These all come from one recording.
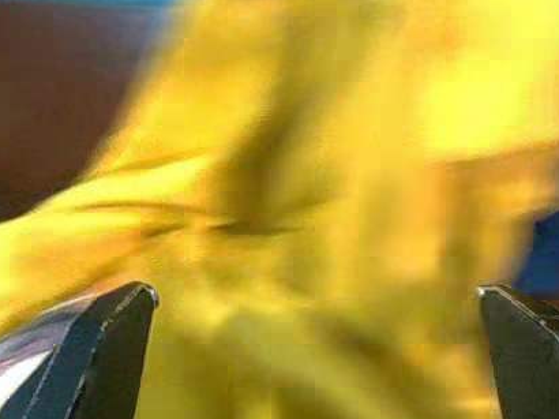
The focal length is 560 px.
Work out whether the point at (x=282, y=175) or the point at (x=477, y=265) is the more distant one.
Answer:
point at (x=282, y=175)
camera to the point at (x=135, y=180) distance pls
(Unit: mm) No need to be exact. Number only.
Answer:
172
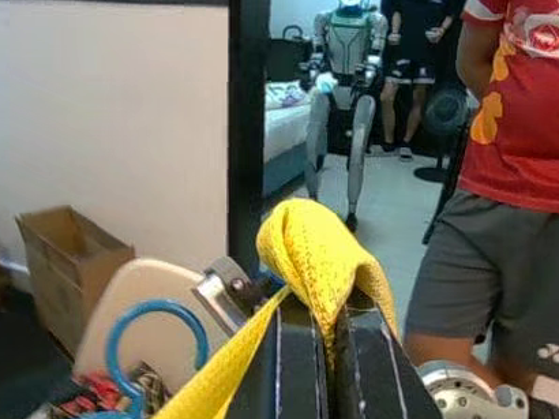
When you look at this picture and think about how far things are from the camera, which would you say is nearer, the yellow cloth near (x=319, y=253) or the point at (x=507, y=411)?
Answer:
yellow cloth near (x=319, y=253)
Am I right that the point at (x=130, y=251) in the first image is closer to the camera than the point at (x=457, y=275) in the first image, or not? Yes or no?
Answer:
No.
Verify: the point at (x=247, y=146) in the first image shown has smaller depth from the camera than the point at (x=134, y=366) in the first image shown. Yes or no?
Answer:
No.
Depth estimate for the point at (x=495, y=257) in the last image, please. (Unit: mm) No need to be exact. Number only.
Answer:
1051
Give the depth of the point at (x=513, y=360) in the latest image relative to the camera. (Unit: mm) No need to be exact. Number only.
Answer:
1088
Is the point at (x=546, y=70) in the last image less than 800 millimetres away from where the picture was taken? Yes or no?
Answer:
No.
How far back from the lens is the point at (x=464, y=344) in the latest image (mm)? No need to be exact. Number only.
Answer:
1088
